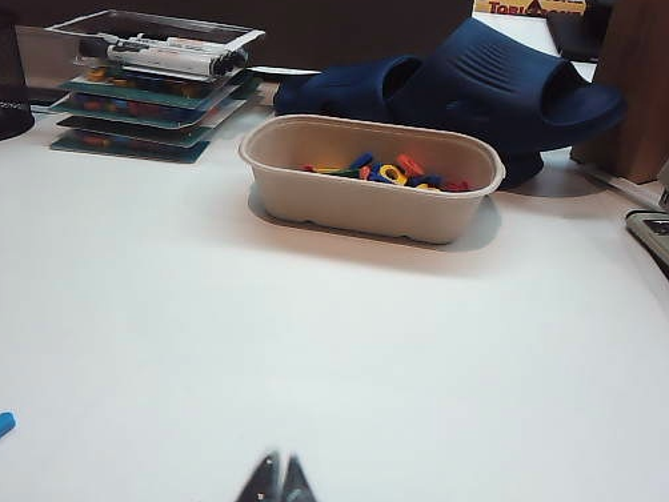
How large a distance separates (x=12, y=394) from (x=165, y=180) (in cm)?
23.5

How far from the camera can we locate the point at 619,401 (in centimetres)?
31.2

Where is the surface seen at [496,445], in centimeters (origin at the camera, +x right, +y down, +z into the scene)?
(7.5, 9.0, 28.5)

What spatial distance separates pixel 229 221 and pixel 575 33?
78.1 centimetres

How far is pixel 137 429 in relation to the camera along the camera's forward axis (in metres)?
0.282

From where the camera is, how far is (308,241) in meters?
0.425

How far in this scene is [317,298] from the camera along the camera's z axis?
0.371 m

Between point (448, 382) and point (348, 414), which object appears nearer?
point (348, 414)

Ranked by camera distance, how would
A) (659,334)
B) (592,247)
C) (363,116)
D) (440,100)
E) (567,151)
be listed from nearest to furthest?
(659,334), (592,247), (440,100), (363,116), (567,151)

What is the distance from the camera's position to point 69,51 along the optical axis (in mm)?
560

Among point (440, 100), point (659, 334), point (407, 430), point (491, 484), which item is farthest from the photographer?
point (440, 100)

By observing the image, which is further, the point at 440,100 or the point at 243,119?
the point at 243,119

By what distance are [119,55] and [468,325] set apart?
0.406 m

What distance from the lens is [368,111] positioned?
0.533 meters

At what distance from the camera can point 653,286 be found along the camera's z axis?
1.318 feet

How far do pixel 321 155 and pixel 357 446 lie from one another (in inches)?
11.01

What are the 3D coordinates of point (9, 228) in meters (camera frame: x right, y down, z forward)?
(-0.223, -0.016, 0.420)

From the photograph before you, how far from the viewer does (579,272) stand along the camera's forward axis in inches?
16.24

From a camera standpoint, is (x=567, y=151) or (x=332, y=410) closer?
(x=332, y=410)

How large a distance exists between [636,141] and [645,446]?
1.016 feet

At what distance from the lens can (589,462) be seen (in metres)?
0.280

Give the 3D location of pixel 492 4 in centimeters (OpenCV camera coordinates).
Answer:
(31.0, -48.4, 117.4)

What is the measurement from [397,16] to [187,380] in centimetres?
50.6
